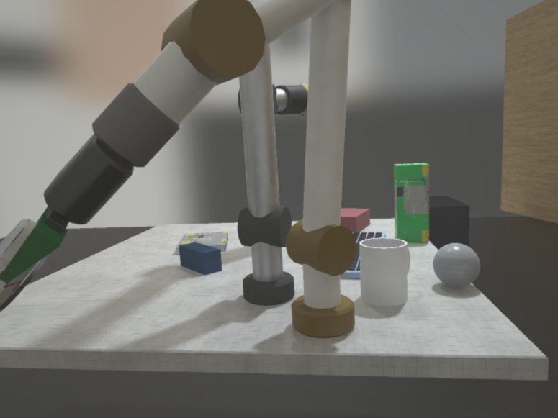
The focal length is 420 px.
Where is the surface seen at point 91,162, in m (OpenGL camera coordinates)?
(-0.146, 0.036, -0.326)

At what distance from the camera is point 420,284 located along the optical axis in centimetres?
73.4

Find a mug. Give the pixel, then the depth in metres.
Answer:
(384,271), 0.635 metres

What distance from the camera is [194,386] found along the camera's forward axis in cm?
180.5

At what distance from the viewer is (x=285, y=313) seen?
0.636m

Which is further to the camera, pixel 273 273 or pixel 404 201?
pixel 404 201

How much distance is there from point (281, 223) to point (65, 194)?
1.234 feet

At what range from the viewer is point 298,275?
32.39 inches

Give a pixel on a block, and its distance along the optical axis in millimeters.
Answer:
[200, 257], 859 millimeters

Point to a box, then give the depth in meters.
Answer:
(412, 202), 1.024 meters

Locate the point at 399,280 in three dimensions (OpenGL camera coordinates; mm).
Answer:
(184, -110, -640)

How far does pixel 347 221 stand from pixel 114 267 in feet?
2.028

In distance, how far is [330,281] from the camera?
551 millimetres

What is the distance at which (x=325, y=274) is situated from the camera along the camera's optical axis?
1.802 ft

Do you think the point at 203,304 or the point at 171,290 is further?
the point at 171,290

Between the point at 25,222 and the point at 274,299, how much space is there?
0.390 meters

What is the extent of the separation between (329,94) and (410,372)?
0.351m

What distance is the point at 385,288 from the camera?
2.095ft

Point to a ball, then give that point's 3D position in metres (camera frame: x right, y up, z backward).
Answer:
(456, 265), at (0.287, -0.091, -0.678)

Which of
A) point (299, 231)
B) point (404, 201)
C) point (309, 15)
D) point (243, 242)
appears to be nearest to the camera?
point (309, 15)

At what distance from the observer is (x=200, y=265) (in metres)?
0.863
